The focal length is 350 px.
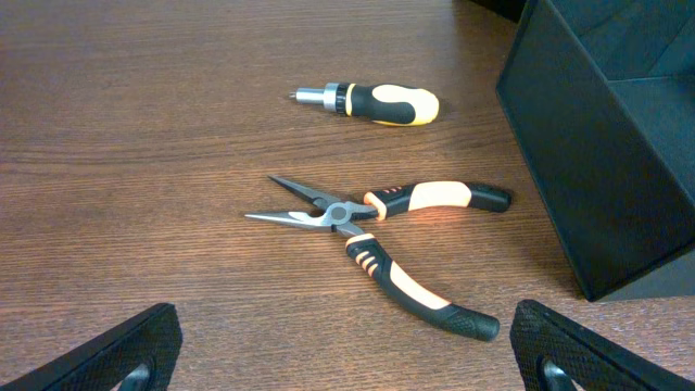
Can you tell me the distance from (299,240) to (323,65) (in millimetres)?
176

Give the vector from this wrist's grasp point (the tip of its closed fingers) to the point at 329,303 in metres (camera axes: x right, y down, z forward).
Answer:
(-0.010, 0.027, 0.106)

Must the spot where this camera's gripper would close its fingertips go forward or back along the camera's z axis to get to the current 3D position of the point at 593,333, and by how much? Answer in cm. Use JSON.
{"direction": "back", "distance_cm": 2.4}

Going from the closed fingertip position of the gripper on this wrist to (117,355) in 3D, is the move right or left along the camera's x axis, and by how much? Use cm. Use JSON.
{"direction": "left", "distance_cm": 4.6}

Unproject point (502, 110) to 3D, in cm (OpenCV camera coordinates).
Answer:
(12.3, -6.9, 28.1)

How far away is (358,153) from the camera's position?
0.856 feet

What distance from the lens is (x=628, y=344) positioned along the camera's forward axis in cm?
18.4

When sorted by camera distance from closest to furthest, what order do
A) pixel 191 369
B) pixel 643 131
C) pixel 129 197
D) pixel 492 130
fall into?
1. pixel 643 131
2. pixel 191 369
3. pixel 129 197
4. pixel 492 130

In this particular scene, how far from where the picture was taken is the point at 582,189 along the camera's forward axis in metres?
0.198

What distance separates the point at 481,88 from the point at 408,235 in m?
0.155

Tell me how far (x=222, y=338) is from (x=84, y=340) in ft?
0.255

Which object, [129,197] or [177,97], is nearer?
[129,197]

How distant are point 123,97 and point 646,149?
0.367m

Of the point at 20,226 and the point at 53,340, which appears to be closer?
the point at 53,340

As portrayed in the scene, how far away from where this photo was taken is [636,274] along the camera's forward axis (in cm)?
16.4

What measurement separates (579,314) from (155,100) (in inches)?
13.60

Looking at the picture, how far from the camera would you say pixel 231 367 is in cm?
18.4

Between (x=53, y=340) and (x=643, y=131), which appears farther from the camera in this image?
(x=53, y=340)

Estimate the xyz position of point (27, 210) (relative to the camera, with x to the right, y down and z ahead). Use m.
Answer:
(-0.223, 0.010, 0.243)

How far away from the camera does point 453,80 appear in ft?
0.993

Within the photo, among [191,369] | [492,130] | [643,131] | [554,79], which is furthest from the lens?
[492,130]

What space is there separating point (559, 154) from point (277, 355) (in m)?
0.204

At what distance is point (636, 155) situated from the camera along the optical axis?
16.1cm

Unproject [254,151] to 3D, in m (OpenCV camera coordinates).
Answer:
(-0.071, -0.034, 0.265)

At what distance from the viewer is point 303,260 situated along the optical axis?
21.6cm

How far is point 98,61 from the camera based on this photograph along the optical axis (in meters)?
0.334

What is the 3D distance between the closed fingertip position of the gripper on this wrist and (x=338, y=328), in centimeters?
10.6
